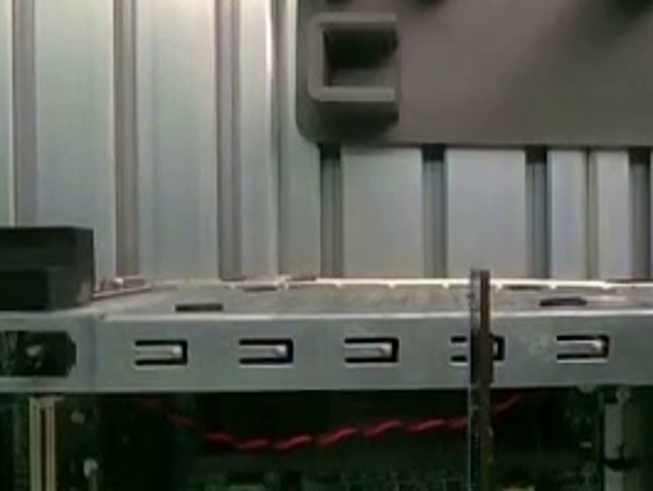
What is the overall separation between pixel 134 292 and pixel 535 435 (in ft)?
0.50

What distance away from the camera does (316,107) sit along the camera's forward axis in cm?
36.7

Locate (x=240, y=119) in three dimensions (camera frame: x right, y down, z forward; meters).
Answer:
(-0.032, -0.048, 0.378)

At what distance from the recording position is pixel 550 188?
36.8cm

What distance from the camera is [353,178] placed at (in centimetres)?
37.4

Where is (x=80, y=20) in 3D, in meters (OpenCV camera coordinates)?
(-0.093, -0.085, 0.383)

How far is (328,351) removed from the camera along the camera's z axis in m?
0.20

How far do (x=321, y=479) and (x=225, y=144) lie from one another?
13.1cm

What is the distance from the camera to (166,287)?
0.36 meters

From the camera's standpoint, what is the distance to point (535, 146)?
14.34 inches

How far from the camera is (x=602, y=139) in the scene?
0.36 m

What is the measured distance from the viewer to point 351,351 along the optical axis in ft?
0.67

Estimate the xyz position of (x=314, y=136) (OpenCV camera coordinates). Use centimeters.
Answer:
(-0.4, -4.1, 37.3)

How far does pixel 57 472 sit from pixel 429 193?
0.558 ft

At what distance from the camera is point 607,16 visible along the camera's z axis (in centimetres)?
36.0
